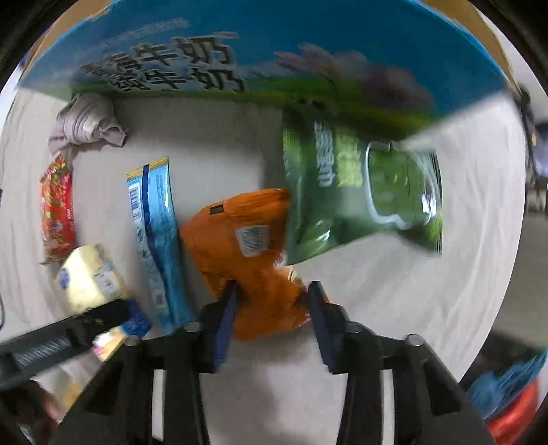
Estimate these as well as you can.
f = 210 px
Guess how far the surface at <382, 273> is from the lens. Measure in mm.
139
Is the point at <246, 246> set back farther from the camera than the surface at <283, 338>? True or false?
False
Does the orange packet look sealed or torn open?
It looks sealed.
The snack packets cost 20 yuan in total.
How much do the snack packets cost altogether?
20 yuan
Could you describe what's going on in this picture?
Several colourful wrapped packets, including orange, dark green, blue and red ones, lie on a pale surface. A blue box or package with Chinese writing runs across the top. Black ribbed gripper fingers reach in from the bottom, near the orange packet.
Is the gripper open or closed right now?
It's open.
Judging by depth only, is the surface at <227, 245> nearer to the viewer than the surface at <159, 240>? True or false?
True
